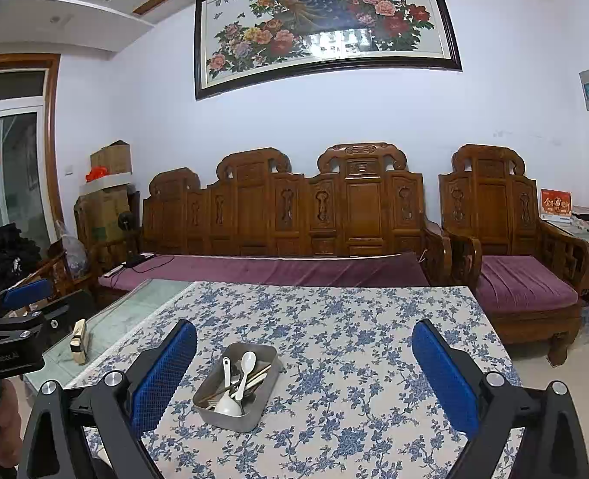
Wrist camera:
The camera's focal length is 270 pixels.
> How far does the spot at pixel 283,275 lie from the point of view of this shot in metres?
1.34
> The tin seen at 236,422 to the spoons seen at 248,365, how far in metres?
0.17
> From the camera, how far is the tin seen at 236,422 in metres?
0.38
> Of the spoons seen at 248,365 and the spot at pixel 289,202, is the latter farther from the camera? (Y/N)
Y.
